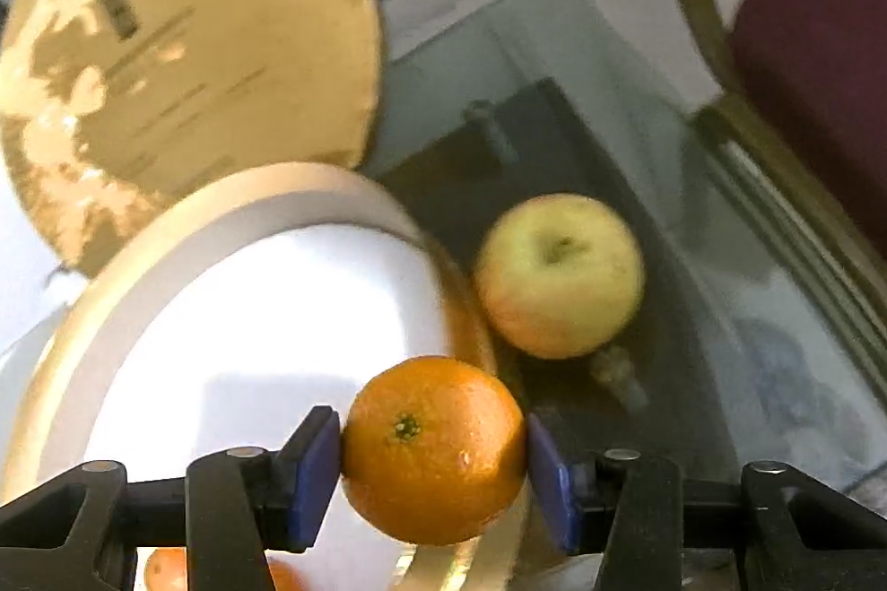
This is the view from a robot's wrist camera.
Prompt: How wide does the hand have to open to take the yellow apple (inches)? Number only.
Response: 3.0

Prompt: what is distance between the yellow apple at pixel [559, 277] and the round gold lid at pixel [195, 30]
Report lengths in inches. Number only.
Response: 13.1

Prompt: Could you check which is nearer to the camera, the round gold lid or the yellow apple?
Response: yellow apple

